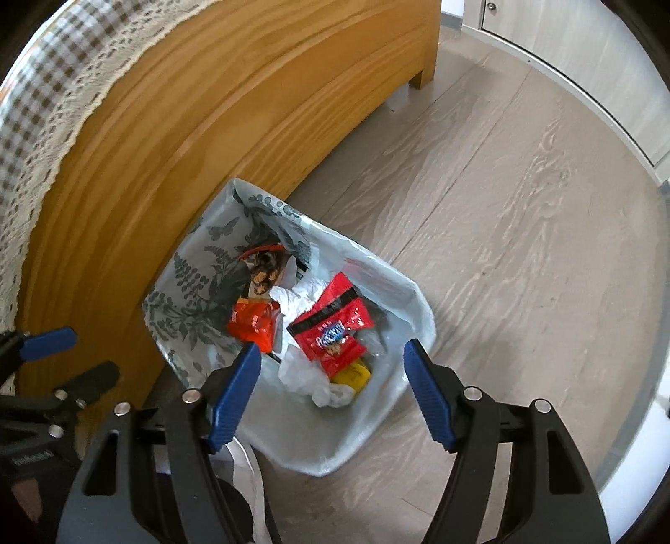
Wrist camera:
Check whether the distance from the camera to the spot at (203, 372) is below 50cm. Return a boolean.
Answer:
true
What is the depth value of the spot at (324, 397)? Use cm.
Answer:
29.2cm
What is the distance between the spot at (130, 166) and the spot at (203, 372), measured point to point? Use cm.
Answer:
21.8cm
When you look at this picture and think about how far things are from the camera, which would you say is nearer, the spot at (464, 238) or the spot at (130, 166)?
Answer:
the spot at (130, 166)
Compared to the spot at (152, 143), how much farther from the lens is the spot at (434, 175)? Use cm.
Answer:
25.5cm
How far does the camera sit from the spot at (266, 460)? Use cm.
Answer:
35.7cm
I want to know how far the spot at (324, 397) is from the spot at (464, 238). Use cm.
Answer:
32.0cm
